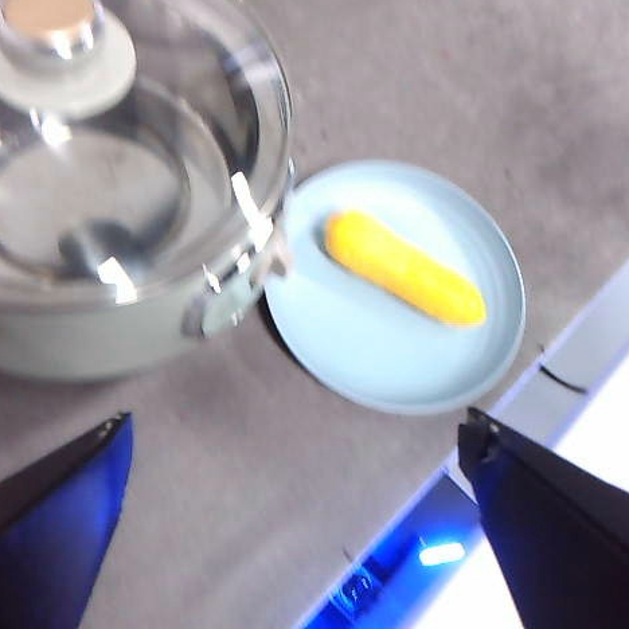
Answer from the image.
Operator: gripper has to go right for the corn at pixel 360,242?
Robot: Yes.
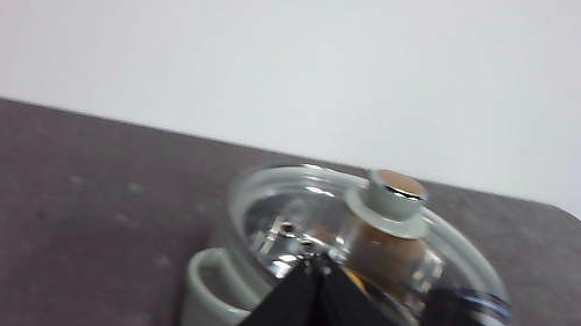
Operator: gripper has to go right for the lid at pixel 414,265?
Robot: Yes.
